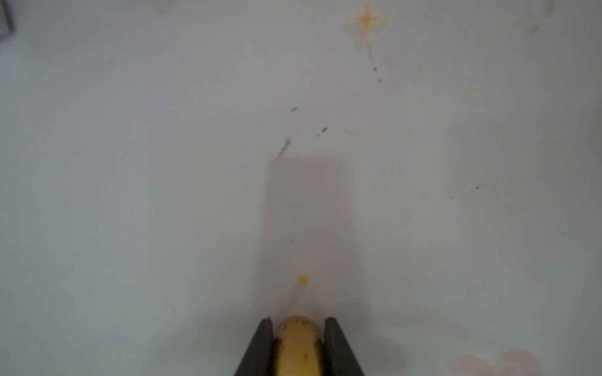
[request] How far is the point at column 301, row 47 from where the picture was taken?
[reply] Around 0.102 m
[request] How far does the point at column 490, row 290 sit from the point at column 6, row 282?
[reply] Around 0.199 m
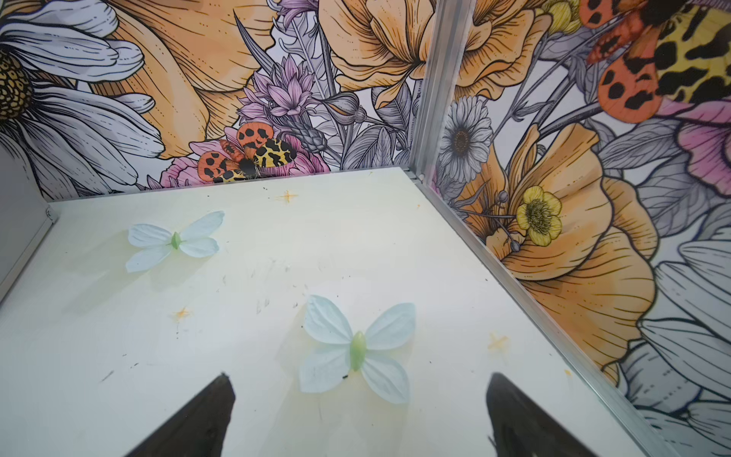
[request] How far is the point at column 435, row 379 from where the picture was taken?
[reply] Around 0.206 m
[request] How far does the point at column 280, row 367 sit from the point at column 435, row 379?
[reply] Around 0.126 m
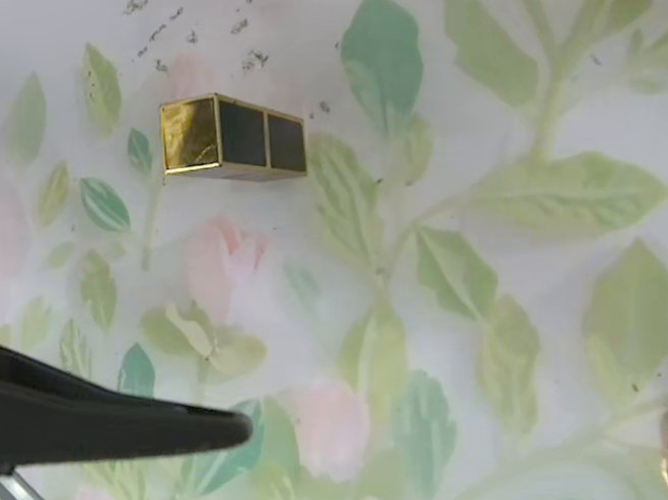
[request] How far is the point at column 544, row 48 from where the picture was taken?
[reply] Around 0.259 m
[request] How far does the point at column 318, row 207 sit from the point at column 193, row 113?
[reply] Around 0.082 m
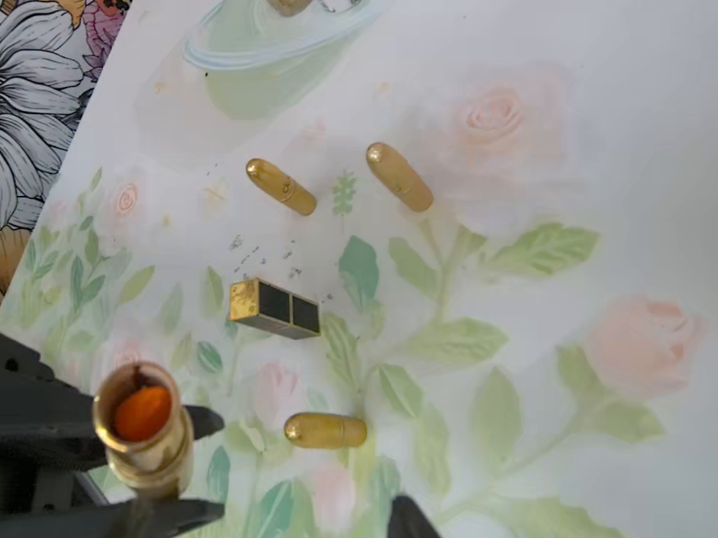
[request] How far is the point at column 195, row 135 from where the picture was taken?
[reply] Around 0.481 m
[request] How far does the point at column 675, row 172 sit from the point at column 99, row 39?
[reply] Around 0.702 m
